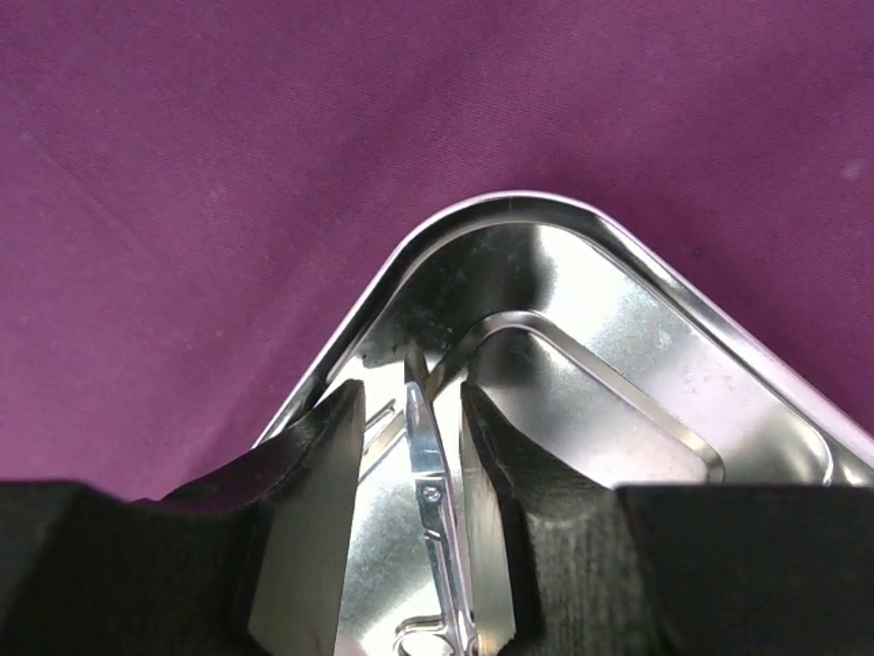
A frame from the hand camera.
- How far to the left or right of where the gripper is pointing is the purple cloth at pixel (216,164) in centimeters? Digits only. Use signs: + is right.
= -5.1
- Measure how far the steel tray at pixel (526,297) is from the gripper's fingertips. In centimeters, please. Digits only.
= 4.2
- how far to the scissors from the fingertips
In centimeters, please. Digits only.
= 9.6
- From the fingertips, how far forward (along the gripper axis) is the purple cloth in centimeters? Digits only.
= 4.1
